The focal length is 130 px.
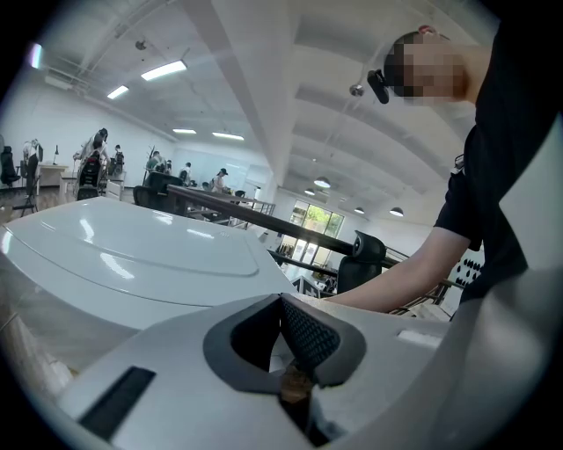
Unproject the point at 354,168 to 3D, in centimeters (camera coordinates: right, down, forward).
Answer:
(269.9, -211.8, 434.4)

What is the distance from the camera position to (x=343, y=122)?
8.852ft

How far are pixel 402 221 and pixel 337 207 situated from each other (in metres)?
2.93

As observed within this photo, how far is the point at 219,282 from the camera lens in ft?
0.45

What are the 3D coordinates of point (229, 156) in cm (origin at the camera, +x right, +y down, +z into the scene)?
(-212.0, -284.2, 487.4)

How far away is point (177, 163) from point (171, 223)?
690.0 centimetres

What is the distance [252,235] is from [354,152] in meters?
4.67

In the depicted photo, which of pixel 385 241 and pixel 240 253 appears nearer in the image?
pixel 240 253

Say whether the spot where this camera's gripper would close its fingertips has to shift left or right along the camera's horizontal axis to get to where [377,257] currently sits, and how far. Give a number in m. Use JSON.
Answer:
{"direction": "right", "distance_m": 0.591}

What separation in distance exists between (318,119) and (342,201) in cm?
362.7

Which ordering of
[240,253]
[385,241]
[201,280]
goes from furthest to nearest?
[385,241] → [240,253] → [201,280]

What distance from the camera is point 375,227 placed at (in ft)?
18.40

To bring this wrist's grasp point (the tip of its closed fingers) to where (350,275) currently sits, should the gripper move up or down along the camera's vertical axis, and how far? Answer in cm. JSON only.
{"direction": "down", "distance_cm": 20.3}

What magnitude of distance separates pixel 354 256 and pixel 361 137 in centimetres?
389.0

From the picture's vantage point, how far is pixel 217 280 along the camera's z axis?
139mm

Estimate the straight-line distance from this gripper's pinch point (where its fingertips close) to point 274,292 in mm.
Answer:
57

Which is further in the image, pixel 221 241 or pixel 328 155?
pixel 328 155

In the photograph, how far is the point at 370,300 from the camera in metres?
0.25

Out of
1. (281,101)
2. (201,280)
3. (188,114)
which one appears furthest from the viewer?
(188,114)

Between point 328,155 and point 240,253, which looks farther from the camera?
point 328,155

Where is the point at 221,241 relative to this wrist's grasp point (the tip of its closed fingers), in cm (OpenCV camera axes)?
(-12.9, -2.1, 14.5)

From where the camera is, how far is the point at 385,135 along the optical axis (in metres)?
2.44

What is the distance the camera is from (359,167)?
417.6 centimetres

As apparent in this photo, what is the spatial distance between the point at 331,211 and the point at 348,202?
2.906ft

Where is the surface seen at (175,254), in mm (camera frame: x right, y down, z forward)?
(-144, 40, 151)

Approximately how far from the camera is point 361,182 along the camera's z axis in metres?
4.92

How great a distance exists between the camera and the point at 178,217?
0.29 meters
